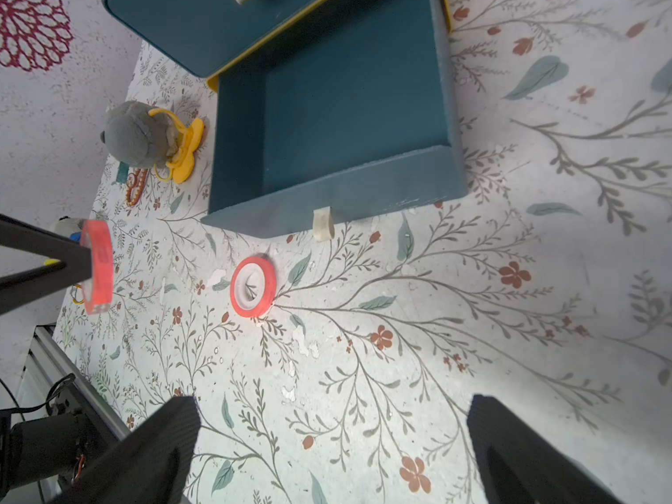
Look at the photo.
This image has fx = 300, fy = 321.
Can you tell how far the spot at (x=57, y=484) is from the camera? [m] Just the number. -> 0.38
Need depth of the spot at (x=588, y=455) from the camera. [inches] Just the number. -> 6
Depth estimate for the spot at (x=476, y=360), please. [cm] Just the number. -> 17
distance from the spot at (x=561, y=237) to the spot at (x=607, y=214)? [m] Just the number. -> 0.02
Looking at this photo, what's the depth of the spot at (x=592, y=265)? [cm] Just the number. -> 16
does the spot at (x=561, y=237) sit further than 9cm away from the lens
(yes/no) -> Yes.
